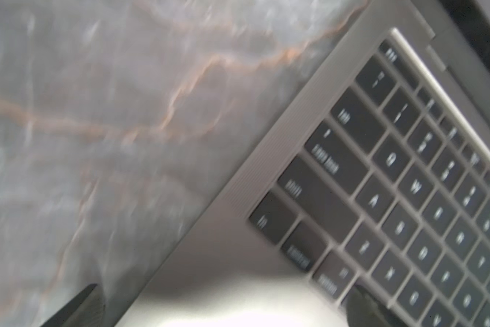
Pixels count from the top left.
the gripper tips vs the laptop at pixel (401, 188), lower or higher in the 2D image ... lower
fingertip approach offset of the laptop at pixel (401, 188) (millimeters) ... 37
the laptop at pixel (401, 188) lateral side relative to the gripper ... right
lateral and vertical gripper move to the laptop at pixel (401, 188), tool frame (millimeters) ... right 86, up 24
